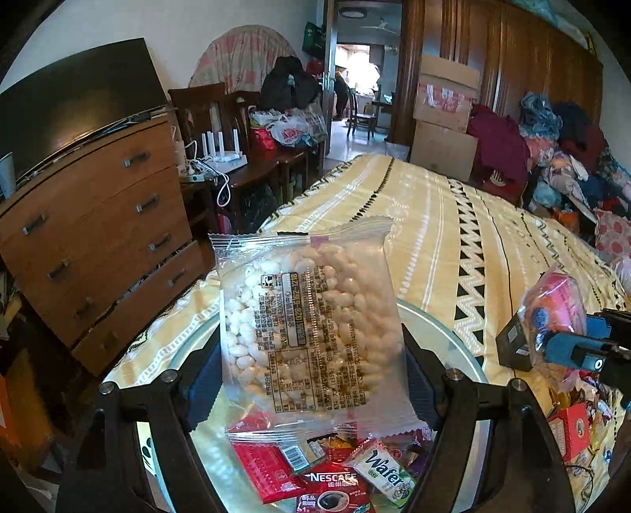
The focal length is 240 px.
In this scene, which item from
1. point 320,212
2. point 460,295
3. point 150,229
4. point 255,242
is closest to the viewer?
point 255,242

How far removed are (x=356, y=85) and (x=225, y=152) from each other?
409.5cm

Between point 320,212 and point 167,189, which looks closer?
point 320,212

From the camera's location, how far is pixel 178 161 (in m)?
1.008

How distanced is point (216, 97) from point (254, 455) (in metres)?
1.647

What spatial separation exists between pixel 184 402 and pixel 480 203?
1178mm

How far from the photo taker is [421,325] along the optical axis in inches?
11.08

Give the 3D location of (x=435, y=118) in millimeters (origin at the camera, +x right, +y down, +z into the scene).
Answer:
(791, -947, 1235)

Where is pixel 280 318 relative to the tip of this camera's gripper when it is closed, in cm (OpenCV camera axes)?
(-1.4, -1.2, -3.3)

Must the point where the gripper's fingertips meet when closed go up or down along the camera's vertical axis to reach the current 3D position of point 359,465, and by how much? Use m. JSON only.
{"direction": "down", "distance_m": 0.165}

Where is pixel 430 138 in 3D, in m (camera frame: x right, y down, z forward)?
(0.755, -0.813, 1.300)

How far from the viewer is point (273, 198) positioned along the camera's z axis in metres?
1.412

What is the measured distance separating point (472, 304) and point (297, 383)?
1.671 feet

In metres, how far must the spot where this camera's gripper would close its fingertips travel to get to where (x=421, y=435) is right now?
0.211

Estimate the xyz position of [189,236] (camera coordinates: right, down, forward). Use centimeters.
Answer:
(-57.5, -12.1, 100.9)

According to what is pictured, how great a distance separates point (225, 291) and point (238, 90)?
176.3 cm

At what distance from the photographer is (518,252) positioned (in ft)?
2.028

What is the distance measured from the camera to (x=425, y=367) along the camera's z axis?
0.255 ft

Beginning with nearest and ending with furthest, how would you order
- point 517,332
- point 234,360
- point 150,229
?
point 234,360, point 517,332, point 150,229

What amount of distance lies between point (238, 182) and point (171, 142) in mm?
433

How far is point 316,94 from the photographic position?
1604 mm

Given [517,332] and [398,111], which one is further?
[398,111]

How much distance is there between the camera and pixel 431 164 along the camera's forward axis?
4.539 feet

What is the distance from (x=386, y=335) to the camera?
0.315ft

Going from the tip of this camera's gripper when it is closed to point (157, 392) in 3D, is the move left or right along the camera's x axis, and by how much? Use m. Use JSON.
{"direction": "left", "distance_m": 0.052}

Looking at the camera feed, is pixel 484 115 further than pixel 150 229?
Yes

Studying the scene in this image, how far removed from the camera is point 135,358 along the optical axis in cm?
30.5
